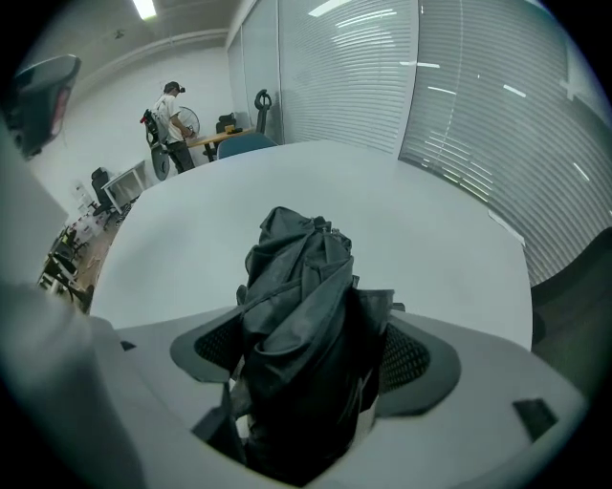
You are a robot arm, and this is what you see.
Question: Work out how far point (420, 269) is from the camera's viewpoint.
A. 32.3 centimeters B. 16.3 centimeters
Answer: B

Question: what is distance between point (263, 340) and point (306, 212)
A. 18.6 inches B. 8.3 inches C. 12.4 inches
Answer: B

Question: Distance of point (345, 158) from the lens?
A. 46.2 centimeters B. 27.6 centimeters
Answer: A

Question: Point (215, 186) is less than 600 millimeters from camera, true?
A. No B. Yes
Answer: B

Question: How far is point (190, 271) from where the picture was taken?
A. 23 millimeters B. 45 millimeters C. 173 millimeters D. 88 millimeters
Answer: C

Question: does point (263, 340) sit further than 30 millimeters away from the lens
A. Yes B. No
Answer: A

